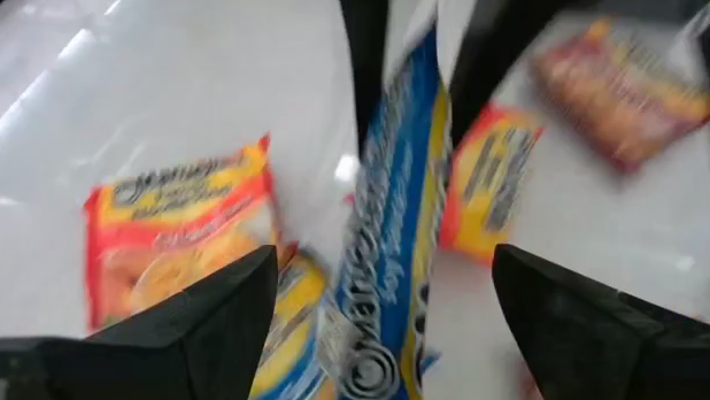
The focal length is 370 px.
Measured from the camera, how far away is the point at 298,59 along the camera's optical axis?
1.211 ft

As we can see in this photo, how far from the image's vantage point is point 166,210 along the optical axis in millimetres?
254

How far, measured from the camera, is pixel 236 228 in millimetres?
244

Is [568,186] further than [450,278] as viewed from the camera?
Yes

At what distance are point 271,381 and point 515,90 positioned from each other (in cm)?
32.3

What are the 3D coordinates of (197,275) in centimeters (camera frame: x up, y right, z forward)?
(-4.7, -9.9, 23.2)

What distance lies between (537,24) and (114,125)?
343 mm

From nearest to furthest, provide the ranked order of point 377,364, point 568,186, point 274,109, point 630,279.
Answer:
point 377,364 → point 630,279 → point 568,186 → point 274,109

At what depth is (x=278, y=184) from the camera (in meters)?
0.30

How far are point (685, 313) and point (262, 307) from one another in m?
0.31

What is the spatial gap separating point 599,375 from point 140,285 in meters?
0.24

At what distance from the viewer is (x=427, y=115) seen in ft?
0.39

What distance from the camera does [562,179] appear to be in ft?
1.01

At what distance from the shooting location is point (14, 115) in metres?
0.33

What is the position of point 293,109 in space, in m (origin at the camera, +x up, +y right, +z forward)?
(0.082, -0.056, 0.339)

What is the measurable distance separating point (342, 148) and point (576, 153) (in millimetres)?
202

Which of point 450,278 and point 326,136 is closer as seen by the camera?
point 450,278

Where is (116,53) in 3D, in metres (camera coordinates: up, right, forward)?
(0.145, -0.237, 0.366)

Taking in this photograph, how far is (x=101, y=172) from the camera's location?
0.30 m

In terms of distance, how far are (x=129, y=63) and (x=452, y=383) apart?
0.40 meters

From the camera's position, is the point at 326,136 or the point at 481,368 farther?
the point at 326,136

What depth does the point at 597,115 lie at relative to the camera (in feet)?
0.99

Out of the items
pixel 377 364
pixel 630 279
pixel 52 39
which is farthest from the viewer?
pixel 52 39
